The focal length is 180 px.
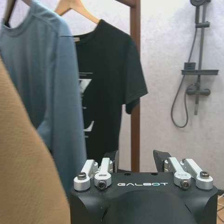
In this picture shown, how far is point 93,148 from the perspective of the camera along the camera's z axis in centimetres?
67.5

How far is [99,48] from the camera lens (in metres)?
0.596

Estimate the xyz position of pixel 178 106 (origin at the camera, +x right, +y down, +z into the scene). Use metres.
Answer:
(0.599, -0.049, 1.619)

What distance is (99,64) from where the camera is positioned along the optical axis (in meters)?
0.601

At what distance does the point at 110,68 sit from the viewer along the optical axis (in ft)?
1.946

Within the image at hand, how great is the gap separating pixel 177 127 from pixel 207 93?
0.394 meters

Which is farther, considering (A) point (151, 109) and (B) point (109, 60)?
(A) point (151, 109)

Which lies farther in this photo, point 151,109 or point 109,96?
point 151,109

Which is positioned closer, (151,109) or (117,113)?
(117,113)

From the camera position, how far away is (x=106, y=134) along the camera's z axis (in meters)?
0.644

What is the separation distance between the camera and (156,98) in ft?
5.573

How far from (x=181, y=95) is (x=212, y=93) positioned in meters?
0.255

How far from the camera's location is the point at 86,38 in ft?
1.975

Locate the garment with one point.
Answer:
[105,84]

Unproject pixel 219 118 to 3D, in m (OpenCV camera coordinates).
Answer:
(0.909, 0.057, 1.481)

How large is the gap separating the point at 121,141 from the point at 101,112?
133.1cm

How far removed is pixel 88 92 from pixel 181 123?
1242 mm

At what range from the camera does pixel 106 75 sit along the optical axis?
599 millimetres
